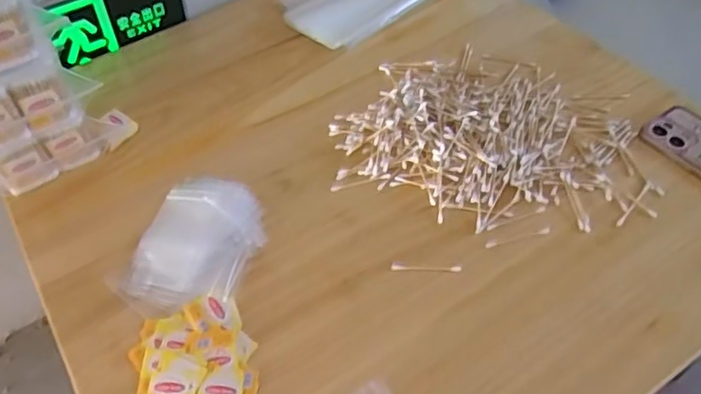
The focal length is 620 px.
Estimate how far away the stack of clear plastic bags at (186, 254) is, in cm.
67.7
